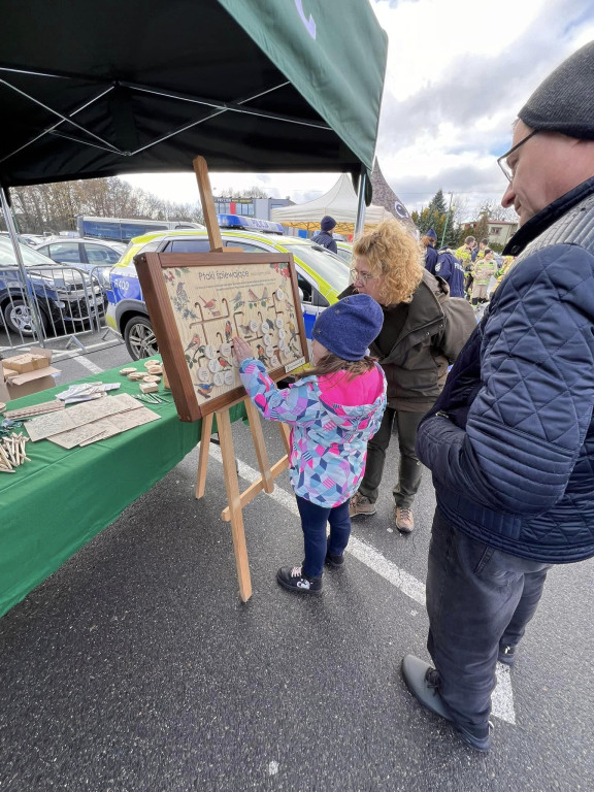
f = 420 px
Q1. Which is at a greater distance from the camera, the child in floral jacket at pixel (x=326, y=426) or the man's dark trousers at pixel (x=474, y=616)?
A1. Of the two, the child in floral jacket at pixel (x=326, y=426) and the man's dark trousers at pixel (x=474, y=616), the farther is the child in floral jacket.

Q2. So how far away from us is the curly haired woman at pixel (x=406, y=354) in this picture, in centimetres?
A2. From the viewpoint of this photo, the curly haired woman at pixel (x=406, y=354) is 206.5 centimetres away.

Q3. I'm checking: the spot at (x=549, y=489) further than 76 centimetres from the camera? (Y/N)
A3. Y

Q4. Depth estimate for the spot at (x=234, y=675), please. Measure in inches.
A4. The distance between the lens and the spot at (x=234, y=675) is 64.7 inches.

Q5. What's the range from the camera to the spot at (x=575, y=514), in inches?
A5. The camera is separated from the spot at (x=575, y=514) by 43.0 inches.

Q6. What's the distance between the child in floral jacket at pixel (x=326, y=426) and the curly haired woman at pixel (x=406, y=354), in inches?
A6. The child in floral jacket at pixel (x=326, y=426) and the curly haired woman at pixel (x=406, y=354) are 28.6 inches apart.

